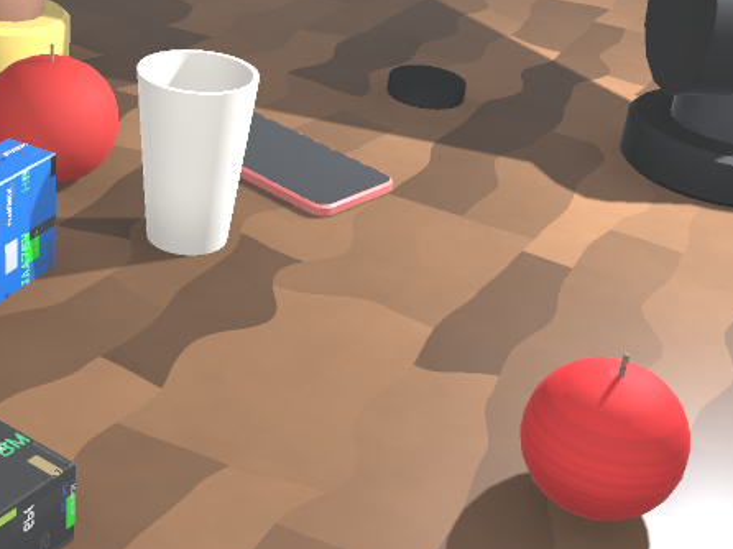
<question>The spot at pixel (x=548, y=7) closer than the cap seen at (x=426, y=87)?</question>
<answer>no</answer>
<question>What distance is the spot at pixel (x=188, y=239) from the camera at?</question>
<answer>about 69.1 cm</answer>
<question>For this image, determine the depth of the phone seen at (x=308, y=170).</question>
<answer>about 79.5 cm</answer>
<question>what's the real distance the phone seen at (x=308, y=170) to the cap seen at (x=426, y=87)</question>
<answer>about 17.7 cm</answer>
